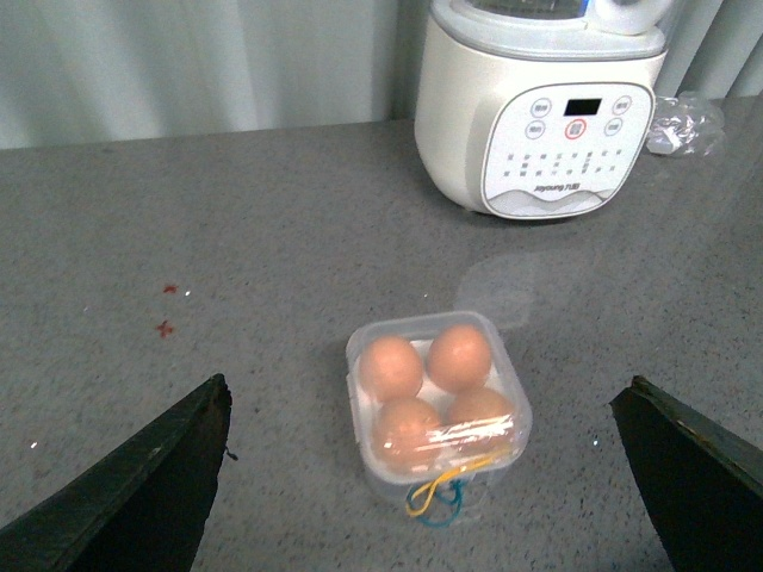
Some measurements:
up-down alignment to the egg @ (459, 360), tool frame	Down 11.7 cm
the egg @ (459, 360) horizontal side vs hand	Right
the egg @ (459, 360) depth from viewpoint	30.0 cm
